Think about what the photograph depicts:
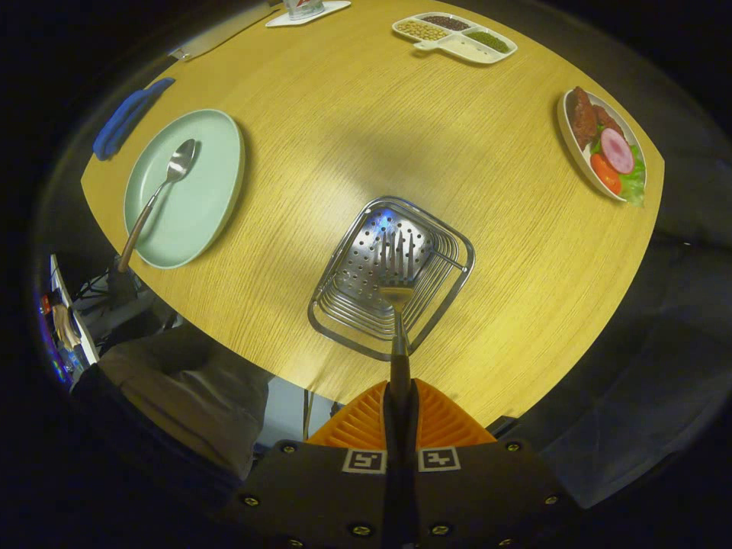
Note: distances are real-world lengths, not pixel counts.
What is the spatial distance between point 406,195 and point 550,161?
188 mm

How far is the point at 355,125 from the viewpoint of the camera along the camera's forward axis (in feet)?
0.699

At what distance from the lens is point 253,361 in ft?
0.957

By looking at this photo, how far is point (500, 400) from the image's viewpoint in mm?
293

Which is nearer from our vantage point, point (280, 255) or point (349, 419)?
point (349, 419)

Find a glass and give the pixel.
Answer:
[306,11]

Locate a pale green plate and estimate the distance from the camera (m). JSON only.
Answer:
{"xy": [203, 197], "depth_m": 0.232}

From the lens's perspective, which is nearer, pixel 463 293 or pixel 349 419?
pixel 349 419

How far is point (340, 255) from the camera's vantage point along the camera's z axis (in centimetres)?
24.3

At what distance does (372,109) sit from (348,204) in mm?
124

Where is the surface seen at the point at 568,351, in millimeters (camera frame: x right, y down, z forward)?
(298, 133, 266)

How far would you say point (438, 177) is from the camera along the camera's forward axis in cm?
22.3

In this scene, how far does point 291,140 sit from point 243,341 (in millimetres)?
274

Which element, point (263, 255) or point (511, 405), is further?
point (511, 405)

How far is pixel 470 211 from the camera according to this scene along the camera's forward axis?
0.755 ft

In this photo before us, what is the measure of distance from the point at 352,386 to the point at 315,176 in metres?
0.282

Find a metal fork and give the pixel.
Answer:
(398, 286)

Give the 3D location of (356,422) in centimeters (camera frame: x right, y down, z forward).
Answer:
(-0.7, 7.4, 9.2)

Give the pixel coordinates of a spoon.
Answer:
(160, 190)

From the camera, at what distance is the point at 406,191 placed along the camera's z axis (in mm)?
229

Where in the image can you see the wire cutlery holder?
(367, 324)

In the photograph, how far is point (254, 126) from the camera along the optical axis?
21.4 centimetres
